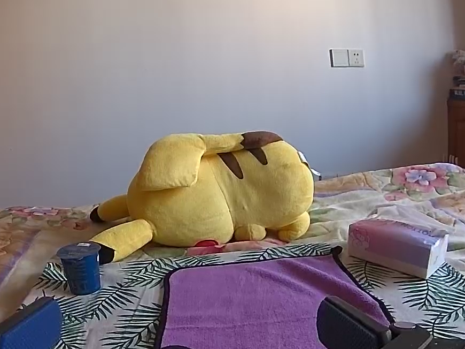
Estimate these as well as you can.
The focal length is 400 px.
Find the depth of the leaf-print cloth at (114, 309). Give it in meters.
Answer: 0.535 m
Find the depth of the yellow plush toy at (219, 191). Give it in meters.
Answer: 0.781 m
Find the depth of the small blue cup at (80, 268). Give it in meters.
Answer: 0.567 m
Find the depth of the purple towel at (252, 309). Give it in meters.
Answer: 0.501 m
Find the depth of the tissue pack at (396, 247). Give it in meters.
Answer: 0.550 m
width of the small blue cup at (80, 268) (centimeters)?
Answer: 5.8 cm
